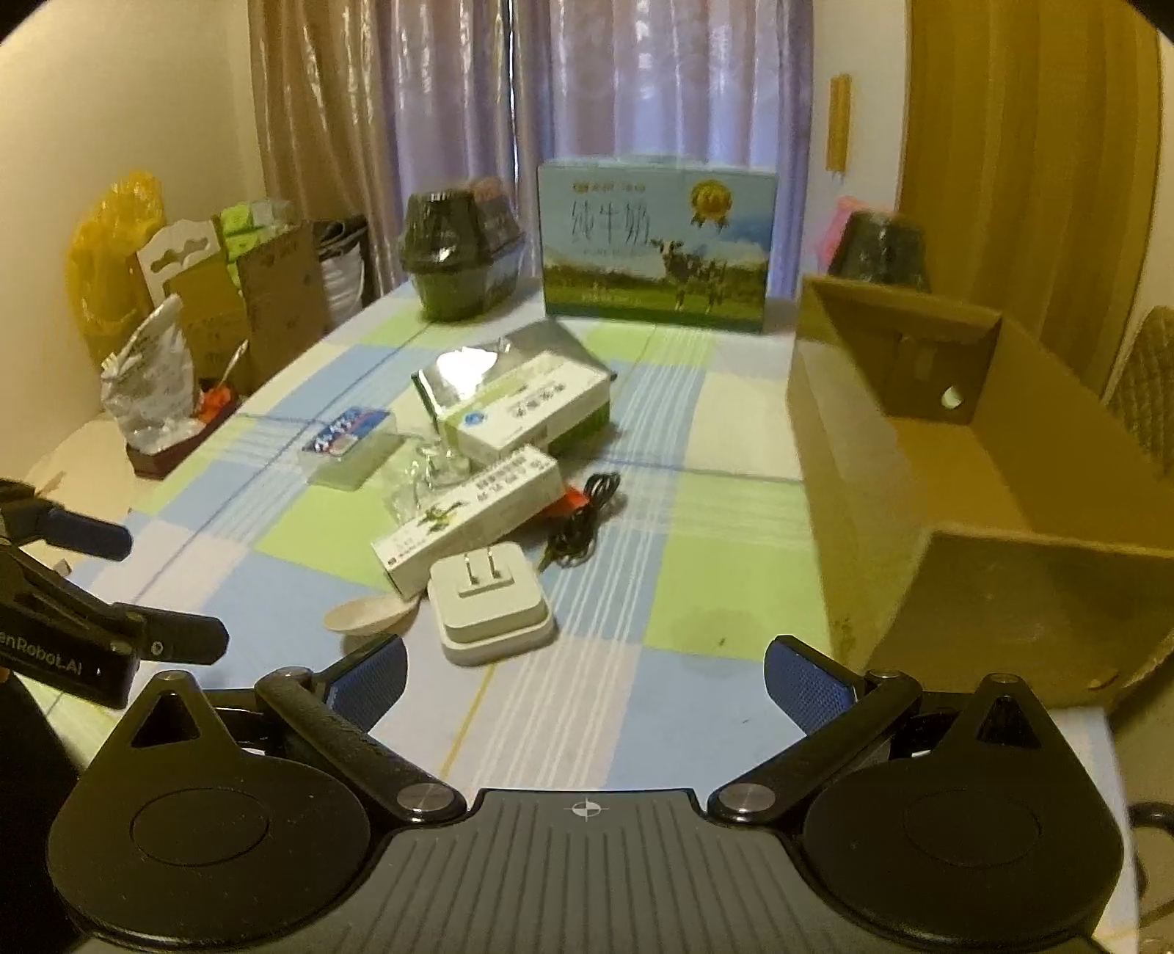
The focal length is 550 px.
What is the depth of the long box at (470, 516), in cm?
33.9
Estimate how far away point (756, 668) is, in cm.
28.1
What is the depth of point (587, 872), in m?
0.05
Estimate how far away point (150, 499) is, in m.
0.42
